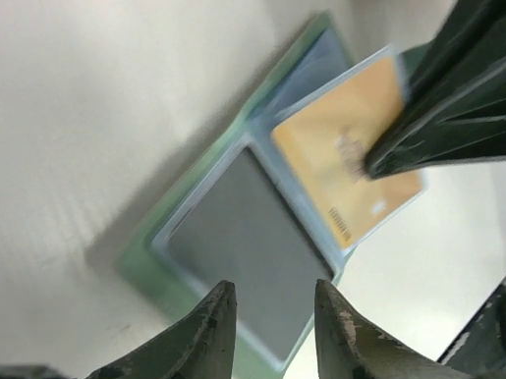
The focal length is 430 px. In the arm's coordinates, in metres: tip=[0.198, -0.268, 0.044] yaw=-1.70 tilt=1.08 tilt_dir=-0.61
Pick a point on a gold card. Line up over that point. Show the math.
Gold card: at (323, 137)
Where the gripper would land: (217, 282)
Offset right in the image ~ 0.036 m
Offset up in the image ~ 0.060 m
Image right, in the arm's axes = (cos(yaw), sin(yaw)) = (cos(-1.70), sin(-1.70)) = (-0.129, -0.992)
Image up, in the arm's axes = (-sin(yaw), cos(yaw)) = (0.992, -0.129)
Move = offset right * image right + offset up * image up = 0.036 * (-0.129, -0.992) + 0.060 * (0.992, -0.129) = (0.055, -0.043) m
Goal = tip + move = (0.198, -0.268) + (0.055, -0.043) = (0.253, -0.311) m
Length of the move = sqrt(0.055**2 + (-0.043)**2) = 0.070 m
Lined up before moving (within 0.02 m)? 0.070 >= 0.02, so no
